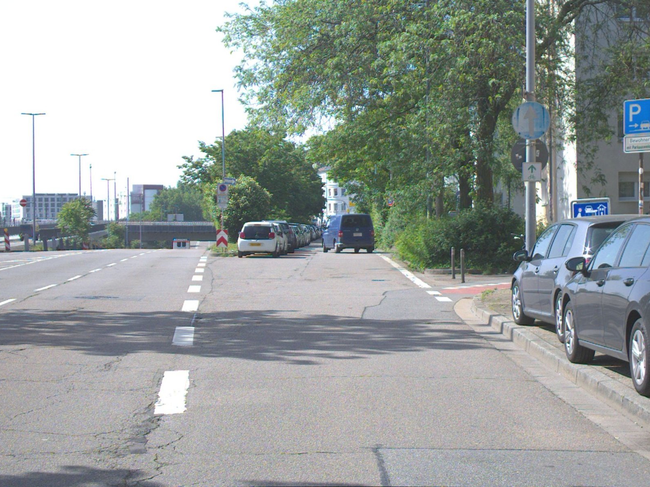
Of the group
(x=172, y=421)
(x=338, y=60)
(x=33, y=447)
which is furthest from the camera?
(x=338, y=60)

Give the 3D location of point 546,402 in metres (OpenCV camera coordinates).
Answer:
(1.89, 1.35, 11.88)

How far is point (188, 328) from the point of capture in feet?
62.1

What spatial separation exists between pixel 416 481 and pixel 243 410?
3.12 m

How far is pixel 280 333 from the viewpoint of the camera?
59.8 ft

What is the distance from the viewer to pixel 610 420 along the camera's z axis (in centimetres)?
1097

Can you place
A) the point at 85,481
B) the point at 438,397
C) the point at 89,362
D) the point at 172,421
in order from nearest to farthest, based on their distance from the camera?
the point at 85,481 < the point at 172,421 < the point at 438,397 < the point at 89,362

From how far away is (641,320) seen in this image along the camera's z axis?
1126 cm

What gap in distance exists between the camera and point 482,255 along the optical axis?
1538 inches

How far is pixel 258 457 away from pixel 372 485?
48.8 inches

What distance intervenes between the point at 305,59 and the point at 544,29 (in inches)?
291

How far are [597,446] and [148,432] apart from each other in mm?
3162

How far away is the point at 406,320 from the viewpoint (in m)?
20.6

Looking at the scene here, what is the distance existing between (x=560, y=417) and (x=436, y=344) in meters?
5.80

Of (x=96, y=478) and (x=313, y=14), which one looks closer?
(x=96, y=478)

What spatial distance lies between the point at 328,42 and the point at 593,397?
30.3m

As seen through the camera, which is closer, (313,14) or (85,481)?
(85,481)

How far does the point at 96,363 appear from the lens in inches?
570

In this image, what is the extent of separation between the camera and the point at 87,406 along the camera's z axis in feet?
37.4

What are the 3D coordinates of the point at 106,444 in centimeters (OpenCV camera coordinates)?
(-147, 135, 942)

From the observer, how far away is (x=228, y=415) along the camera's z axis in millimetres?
10730

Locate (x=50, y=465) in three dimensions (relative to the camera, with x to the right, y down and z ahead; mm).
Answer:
(-1691, 1362, 8607)

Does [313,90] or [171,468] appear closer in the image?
[171,468]
